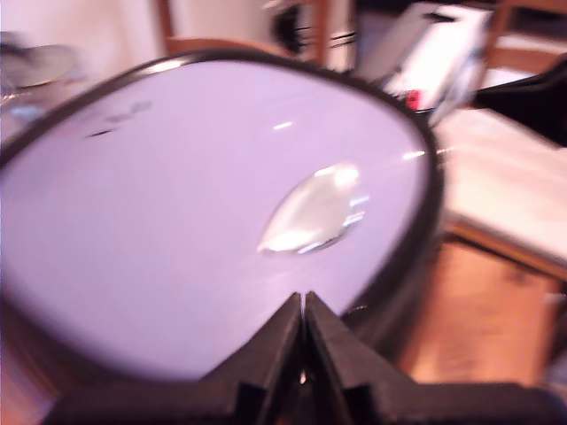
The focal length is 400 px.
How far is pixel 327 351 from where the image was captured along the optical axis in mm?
92

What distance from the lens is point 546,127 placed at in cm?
34.2

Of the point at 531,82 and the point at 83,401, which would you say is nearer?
the point at 83,401

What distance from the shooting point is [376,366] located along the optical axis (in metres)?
0.084

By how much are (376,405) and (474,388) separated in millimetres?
14

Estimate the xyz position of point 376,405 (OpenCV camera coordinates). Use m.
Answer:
(0.012, 0.026, 0.053)

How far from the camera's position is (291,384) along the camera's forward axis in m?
0.101

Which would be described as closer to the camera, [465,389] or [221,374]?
[465,389]

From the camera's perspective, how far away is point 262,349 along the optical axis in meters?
0.093

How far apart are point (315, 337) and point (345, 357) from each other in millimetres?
15

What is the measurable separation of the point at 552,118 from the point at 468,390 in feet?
1.179

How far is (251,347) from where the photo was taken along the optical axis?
94mm

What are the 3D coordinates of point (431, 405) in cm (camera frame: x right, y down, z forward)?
(1.9, 2.6, 5.3)

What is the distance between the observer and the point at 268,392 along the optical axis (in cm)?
7.6

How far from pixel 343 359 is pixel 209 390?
0.127 ft

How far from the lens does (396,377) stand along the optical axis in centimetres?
7.9
